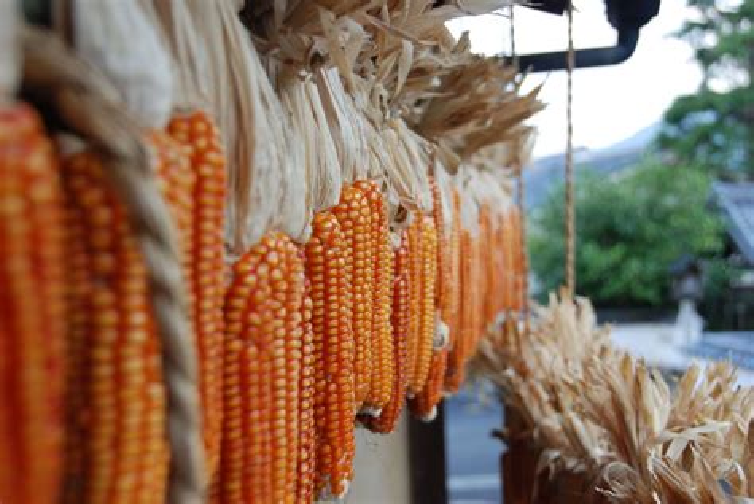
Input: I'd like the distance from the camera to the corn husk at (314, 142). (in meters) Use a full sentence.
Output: The range from the camera to the corn husk at (314, 142) is 0.670 m.
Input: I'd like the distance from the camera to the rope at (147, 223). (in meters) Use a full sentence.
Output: The range from the camera to the rope at (147, 223) is 0.514 m.
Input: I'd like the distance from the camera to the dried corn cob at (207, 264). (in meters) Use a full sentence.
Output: The range from the camera to the dried corn cob at (207, 264) is 0.558 m.
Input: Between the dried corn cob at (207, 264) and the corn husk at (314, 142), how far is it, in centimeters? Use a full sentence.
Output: The straight-line distance between the corn husk at (314, 142) and the dried corn cob at (207, 264) is 14.1 cm.
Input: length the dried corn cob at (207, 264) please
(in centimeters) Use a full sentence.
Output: The overall length of the dried corn cob at (207, 264) works out to 18.2 cm.
